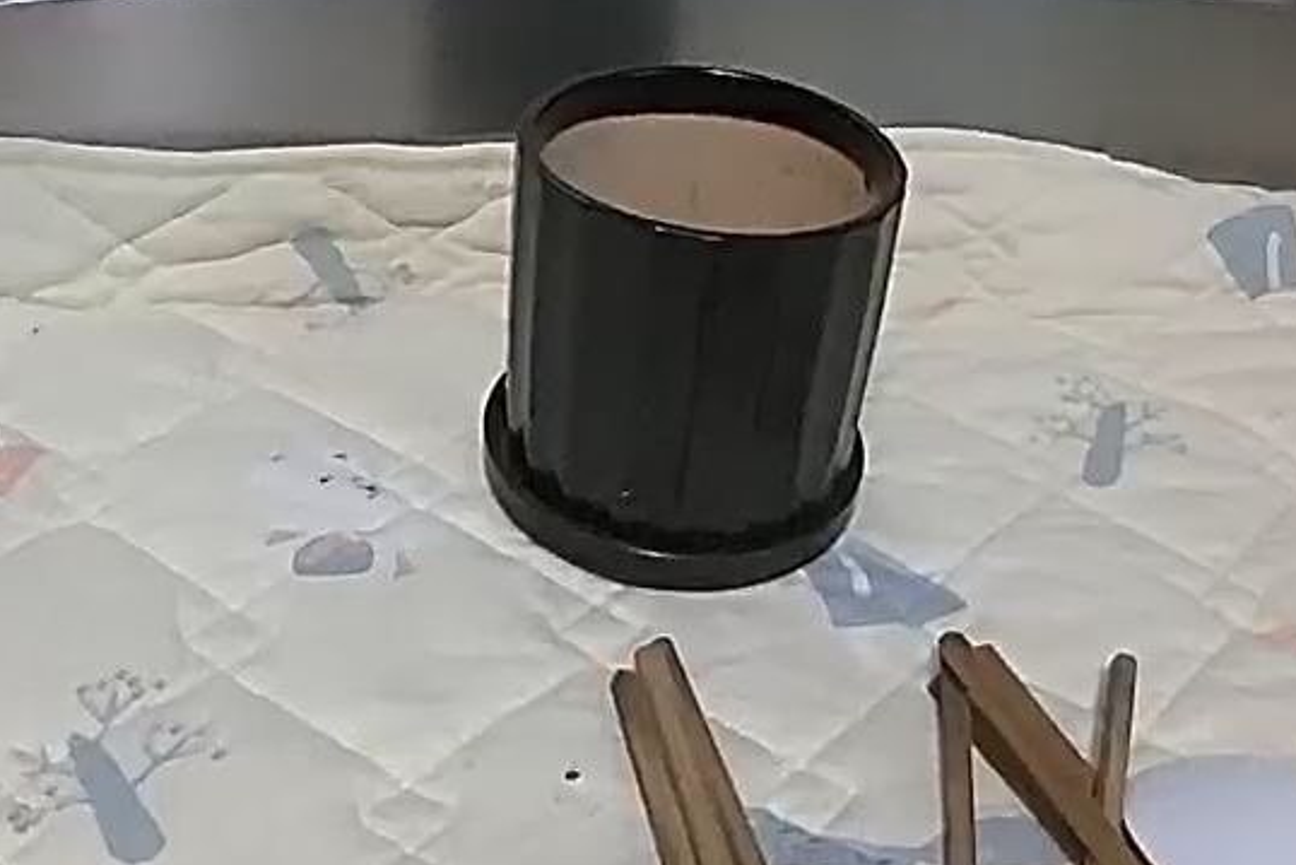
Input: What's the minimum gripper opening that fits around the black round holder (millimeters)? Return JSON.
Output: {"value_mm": 95}
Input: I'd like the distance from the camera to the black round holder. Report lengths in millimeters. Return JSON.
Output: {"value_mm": 371}
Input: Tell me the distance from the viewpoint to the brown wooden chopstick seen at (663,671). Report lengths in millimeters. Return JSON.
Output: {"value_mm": 379}
